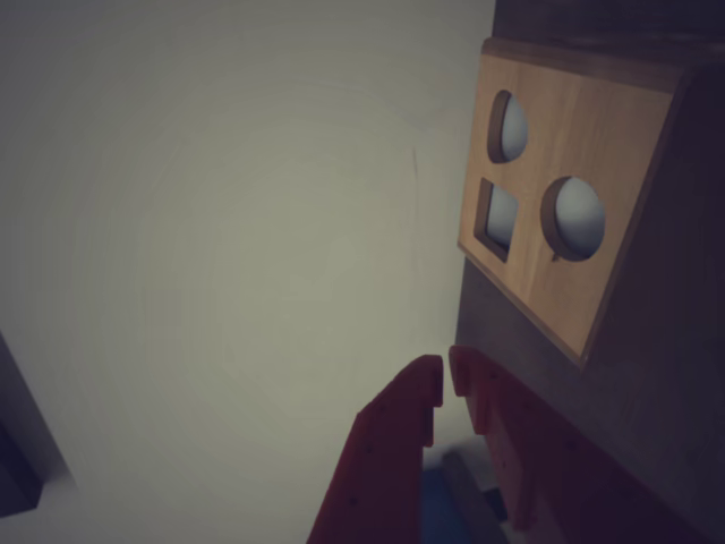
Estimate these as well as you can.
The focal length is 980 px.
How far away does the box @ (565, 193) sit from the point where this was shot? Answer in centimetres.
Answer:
54.1
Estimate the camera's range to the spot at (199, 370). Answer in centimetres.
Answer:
69.8
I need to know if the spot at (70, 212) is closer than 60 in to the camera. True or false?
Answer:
true
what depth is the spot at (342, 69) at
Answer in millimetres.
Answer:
598
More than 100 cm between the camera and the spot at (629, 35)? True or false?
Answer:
false
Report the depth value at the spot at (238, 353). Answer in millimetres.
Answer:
697
